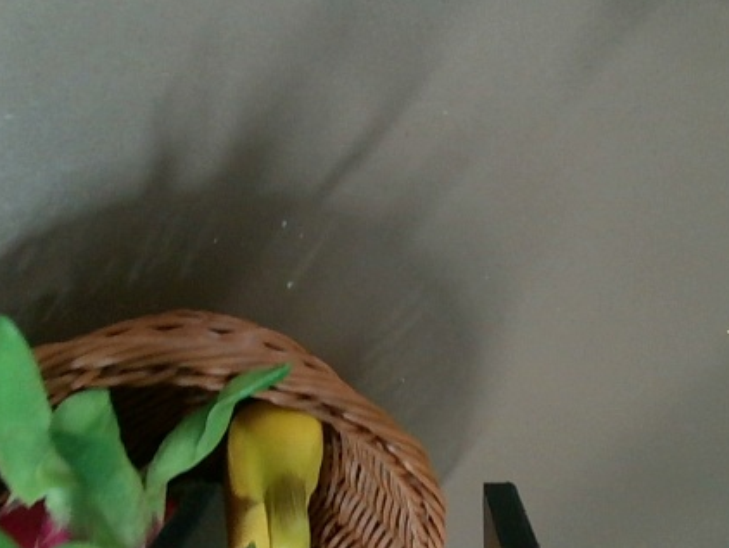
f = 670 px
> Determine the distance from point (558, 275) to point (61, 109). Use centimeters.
22.1 cm
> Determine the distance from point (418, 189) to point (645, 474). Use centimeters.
24.7 cm
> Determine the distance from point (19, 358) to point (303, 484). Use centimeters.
10.3 cm
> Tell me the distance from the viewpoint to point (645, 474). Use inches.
15.7 in
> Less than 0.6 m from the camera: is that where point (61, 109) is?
yes
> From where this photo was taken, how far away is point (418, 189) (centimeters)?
28.0 cm
